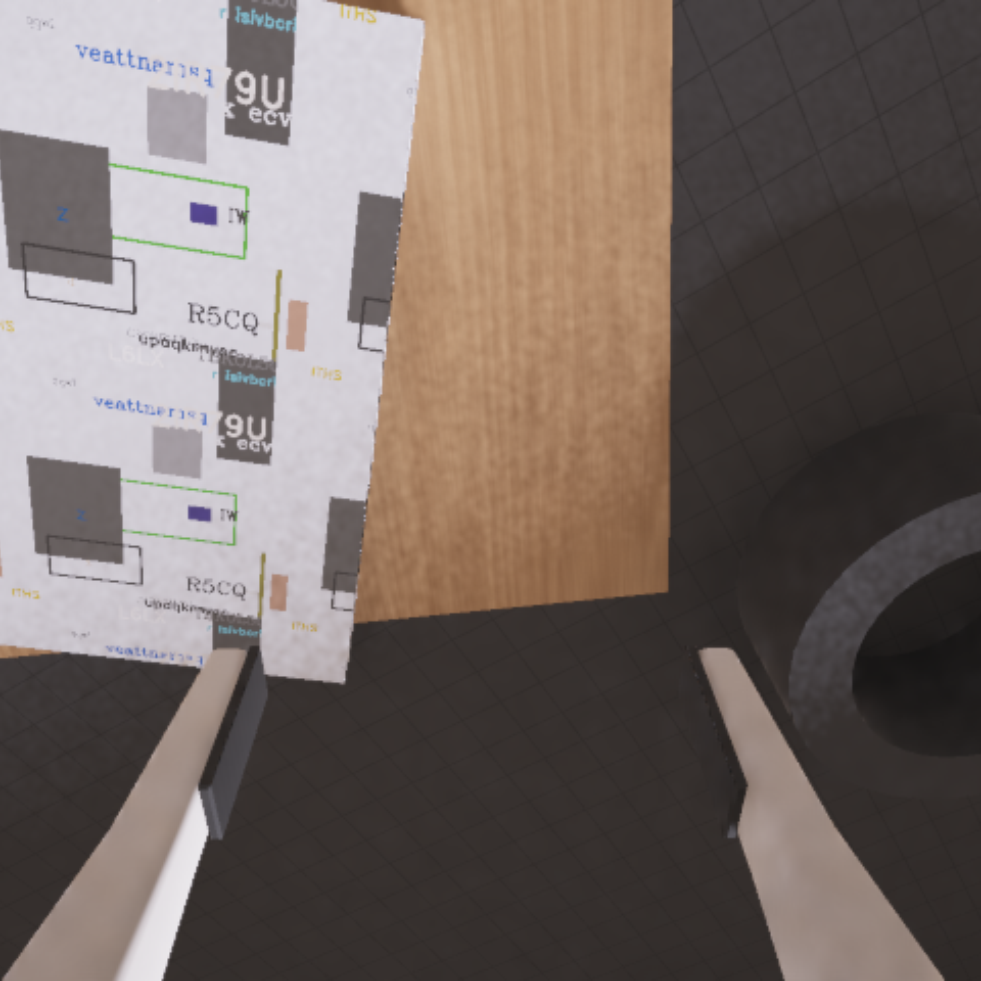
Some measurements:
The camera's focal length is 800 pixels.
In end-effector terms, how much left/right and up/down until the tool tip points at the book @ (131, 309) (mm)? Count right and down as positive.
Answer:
(-90, -21)
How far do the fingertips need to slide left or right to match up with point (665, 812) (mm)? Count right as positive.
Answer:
77
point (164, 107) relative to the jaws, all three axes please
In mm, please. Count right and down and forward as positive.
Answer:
(-73, -69, 119)
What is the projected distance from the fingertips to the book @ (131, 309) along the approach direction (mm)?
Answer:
117
